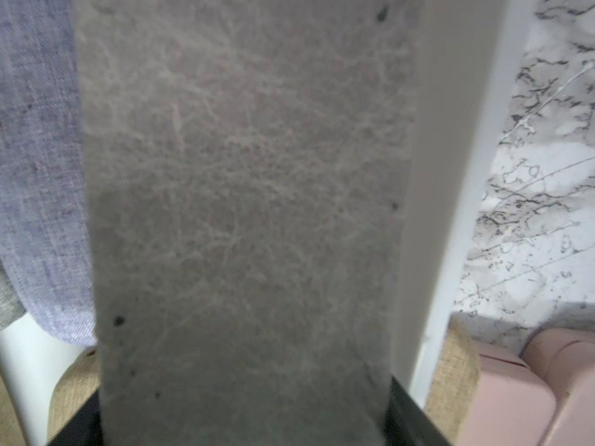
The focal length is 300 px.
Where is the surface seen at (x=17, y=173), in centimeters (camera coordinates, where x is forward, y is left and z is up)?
(8.8, 9.4, 1.5)

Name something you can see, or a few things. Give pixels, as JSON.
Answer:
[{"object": "grey blocky case", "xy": [247, 175]}]

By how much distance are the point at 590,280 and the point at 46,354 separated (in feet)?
1.037

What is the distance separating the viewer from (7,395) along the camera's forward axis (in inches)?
5.21

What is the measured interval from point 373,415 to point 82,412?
0.191 feet

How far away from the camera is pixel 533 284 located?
0.210 meters

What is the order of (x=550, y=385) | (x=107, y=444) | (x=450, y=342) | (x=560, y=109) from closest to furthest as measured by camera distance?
(x=107, y=444)
(x=450, y=342)
(x=560, y=109)
(x=550, y=385)

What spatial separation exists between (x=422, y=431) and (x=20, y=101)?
13.4 centimetres

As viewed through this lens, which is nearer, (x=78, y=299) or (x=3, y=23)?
(x=3, y=23)

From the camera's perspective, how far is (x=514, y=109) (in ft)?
0.569

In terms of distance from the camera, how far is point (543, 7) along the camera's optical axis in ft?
0.529

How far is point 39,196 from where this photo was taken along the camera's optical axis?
9.1cm

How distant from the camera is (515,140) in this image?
0.179m

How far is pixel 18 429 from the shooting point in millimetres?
136

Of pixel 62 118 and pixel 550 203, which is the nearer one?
pixel 62 118

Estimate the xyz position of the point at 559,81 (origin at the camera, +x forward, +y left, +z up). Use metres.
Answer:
(0.175, -0.130, 0.068)

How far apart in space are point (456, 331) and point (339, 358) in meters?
0.105

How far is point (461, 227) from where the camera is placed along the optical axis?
95mm
